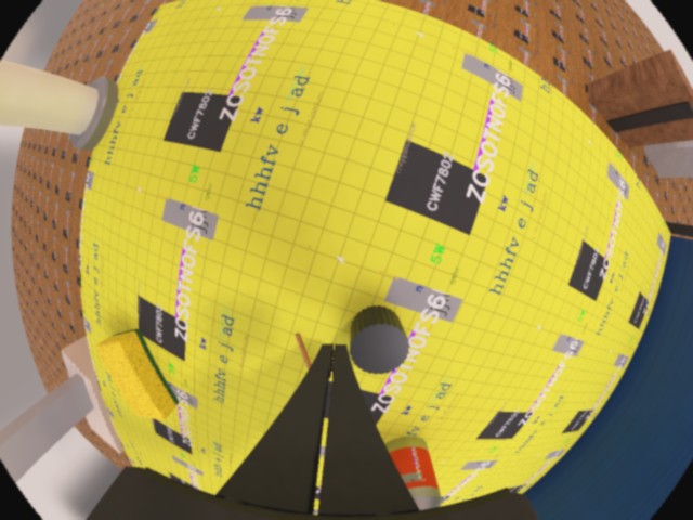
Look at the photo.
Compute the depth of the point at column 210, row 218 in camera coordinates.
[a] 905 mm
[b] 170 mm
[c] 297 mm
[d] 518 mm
b
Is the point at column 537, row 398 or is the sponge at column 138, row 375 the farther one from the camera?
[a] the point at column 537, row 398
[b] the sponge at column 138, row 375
a
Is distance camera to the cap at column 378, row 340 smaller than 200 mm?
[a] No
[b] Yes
b
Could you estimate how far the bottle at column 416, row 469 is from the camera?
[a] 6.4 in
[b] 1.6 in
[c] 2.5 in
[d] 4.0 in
a
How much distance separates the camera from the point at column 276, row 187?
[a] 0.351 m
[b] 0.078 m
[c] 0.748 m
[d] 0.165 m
d
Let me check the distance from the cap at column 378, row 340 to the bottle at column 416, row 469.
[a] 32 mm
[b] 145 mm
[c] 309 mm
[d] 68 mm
b
